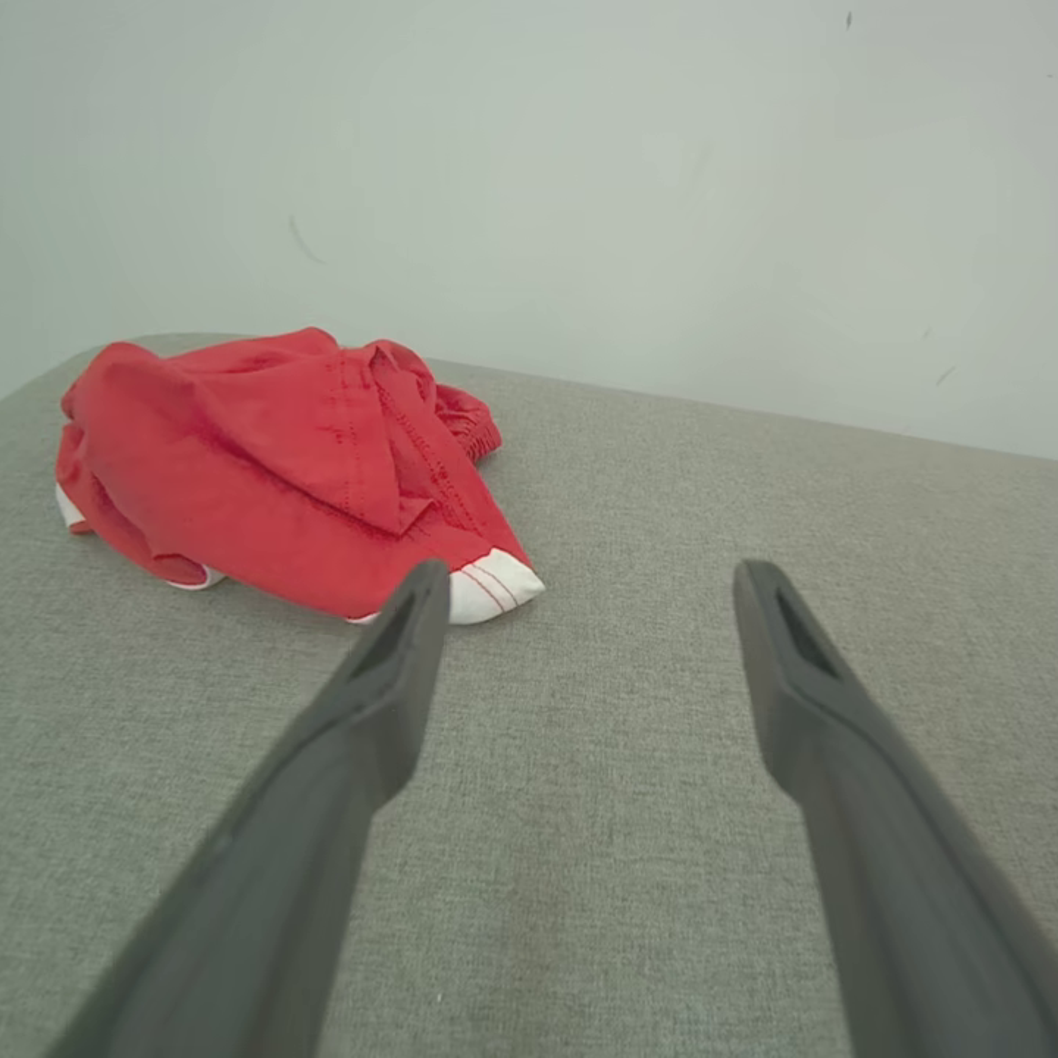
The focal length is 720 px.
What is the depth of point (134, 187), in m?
0.555
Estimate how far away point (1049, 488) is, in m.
0.431
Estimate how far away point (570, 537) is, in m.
0.301
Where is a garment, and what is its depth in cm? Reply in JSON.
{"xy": [268, 457], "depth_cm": 24.1}
